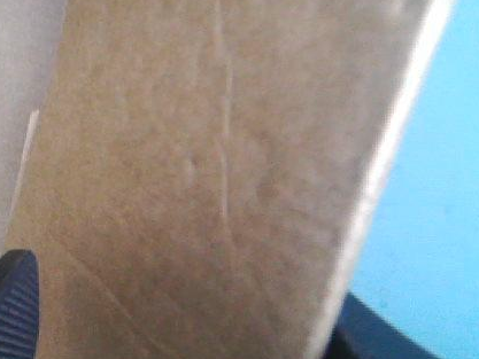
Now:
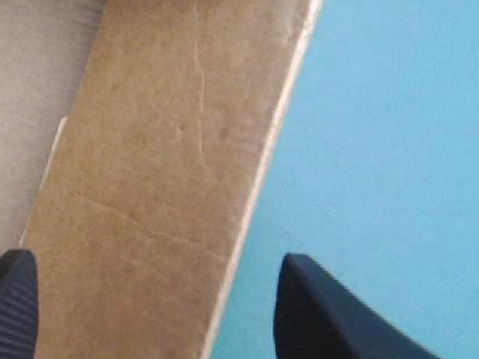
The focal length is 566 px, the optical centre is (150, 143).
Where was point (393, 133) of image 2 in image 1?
out of view
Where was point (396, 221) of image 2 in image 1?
out of view
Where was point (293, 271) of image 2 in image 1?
on the gripper
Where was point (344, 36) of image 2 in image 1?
out of view
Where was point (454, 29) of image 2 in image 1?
out of view
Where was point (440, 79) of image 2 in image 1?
out of view
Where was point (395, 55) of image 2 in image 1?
out of view
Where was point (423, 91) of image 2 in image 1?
out of view
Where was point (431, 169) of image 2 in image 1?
out of view
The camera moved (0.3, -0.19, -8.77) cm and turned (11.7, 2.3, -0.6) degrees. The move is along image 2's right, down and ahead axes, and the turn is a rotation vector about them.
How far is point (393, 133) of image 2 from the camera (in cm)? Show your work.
Same point in image 1: out of view, so can't triangulate
Depth: about 27.5 cm
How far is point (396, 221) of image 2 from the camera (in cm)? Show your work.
Same point in image 1: out of view, so can't triangulate
Depth: about 27.4 cm
